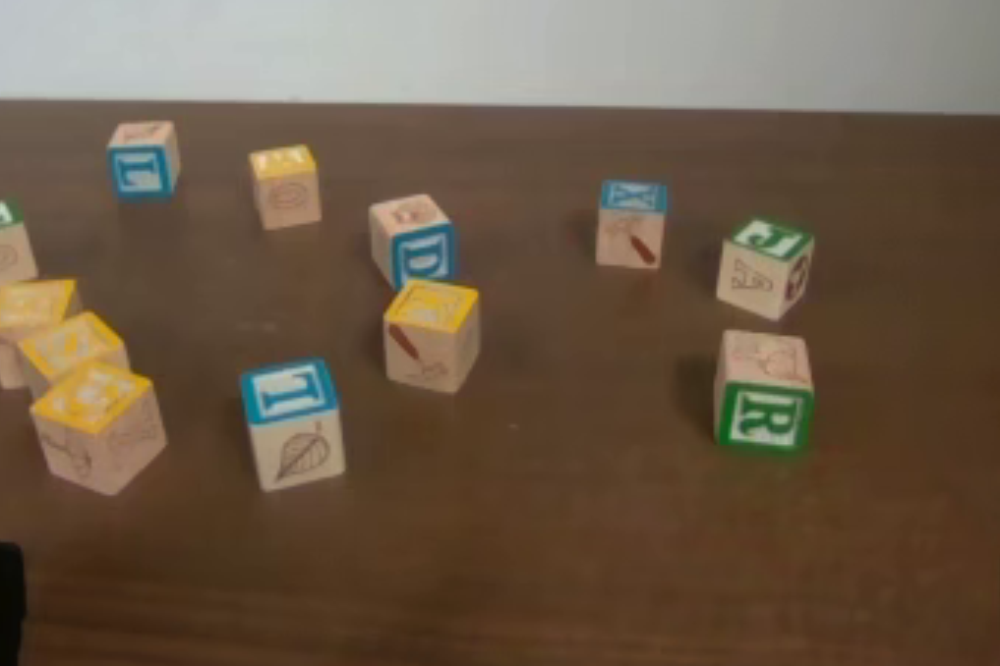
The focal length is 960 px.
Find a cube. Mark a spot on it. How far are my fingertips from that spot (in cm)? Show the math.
Where the fingertips would meet: pixel (461, 569), depth ≈ 9.5 cm
Cube: pixel (95, 414), depth ≈ 32.6 cm
Forward = object depth - fingertip depth = 32.6 - 9.5 = 23.1 cm
Right of the fingertips ≈ -12.5 cm
Down from the fingertips ≈ 3.2 cm
Distance = √(forward² + right² + down²) = √(23.1² + (-12.5)² + 3.2²) = 26.5 cm
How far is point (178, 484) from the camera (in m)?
0.34
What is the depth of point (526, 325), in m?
0.42
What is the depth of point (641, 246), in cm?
45.6
